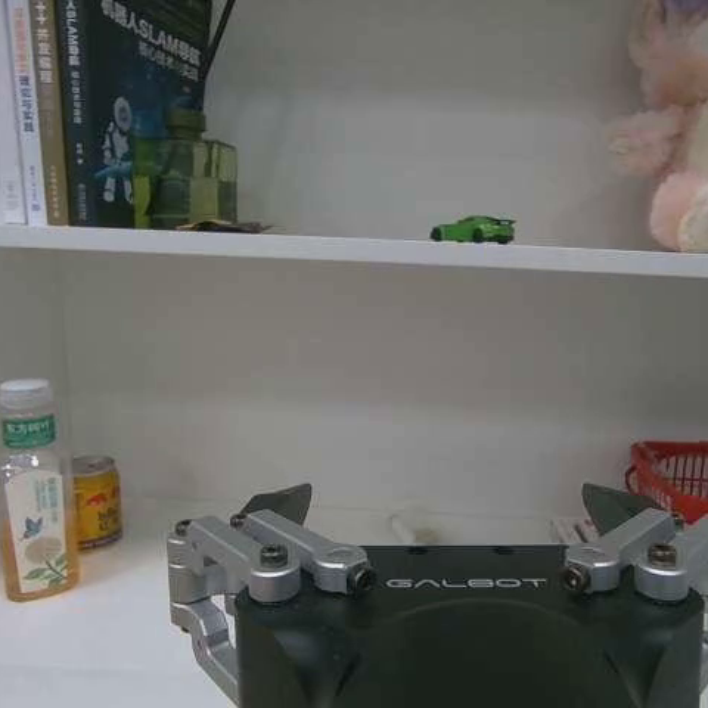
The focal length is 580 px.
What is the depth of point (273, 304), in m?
0.716
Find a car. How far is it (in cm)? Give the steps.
Location: (474, 227)
Opposite edges: (433, 227), (514, 230)
Size in pixels = √((514 − 433)² + (230 − 227)²) = 81 px
Real size ≈ 7.7 cm
Distance from the camera = focal length × real size ÷ size in pixels = 580 × 7.7 ÷ 81 = 55.1 cm
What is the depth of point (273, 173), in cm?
68.4
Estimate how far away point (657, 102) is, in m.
0.582
